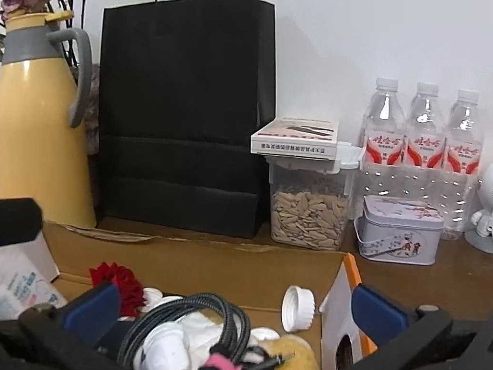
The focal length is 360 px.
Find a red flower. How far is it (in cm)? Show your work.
Pixel: (130, 289)
Edges: (99, 265), (139, 307)
Span in the image = √((139 - 99)² + (307 - 265)²) = 58 px
Actual span ≈ 5.2 cm
Depth = focal length · actual span / span in the image = 360 · 5.2 / 58 = 32.3 cm
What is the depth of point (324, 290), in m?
0.32
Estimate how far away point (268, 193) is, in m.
0.49
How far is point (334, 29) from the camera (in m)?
0.48
